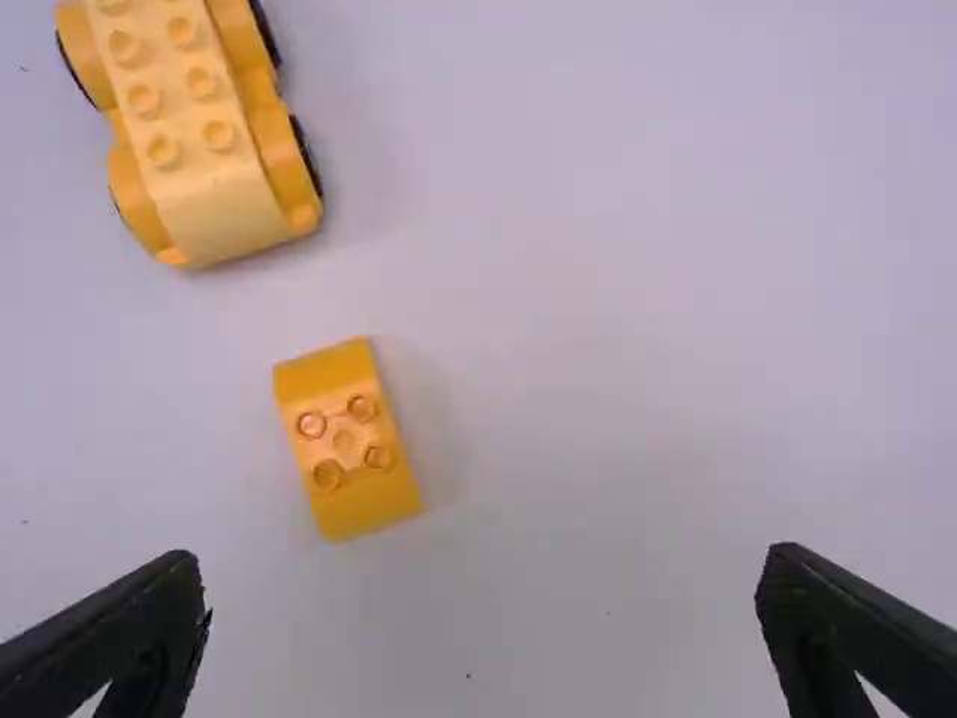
find the forward offset of the small yellow block located at [331, 397] from the fingertips along the approach axis
Answer: approximately 8.7 centimetres
What lateral offset do the fingertips have to make up to be aligned with the small yellow block located at [331, 397]?
Answer: 4.7 centimetres left
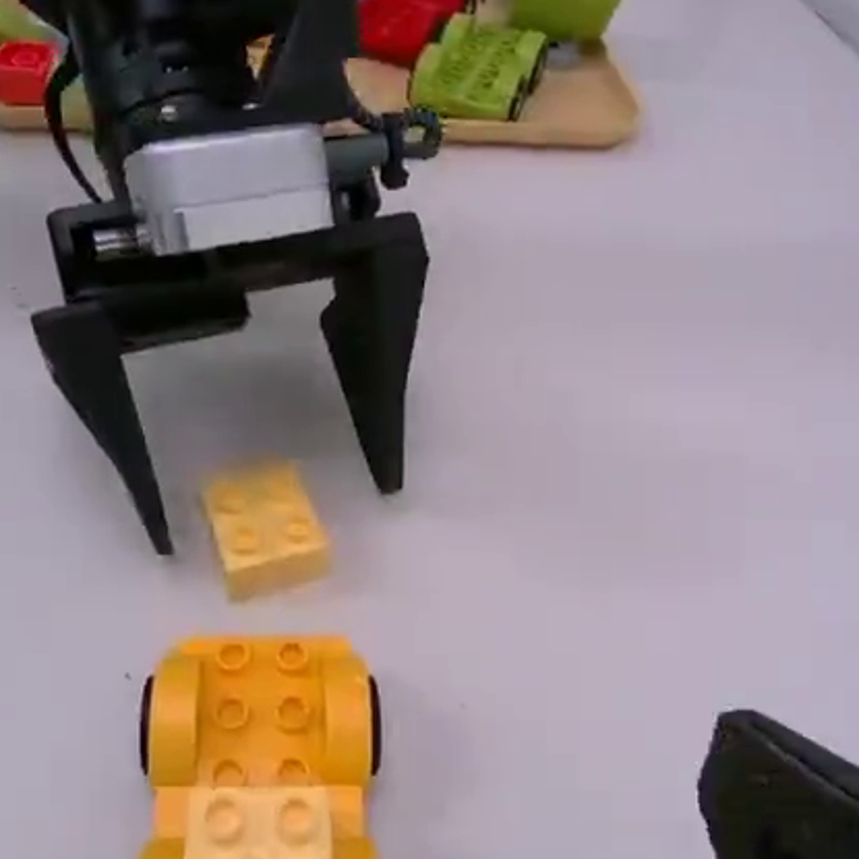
find the forward offset of the block located at [270, 539] from the fingertips along the approach axis
Answer: approximately 14.8 centimetres
What lateral offset do the fingertips have to make up to be aligned with the block located at [270, 539]?
Answer: 1.6 centimetres left
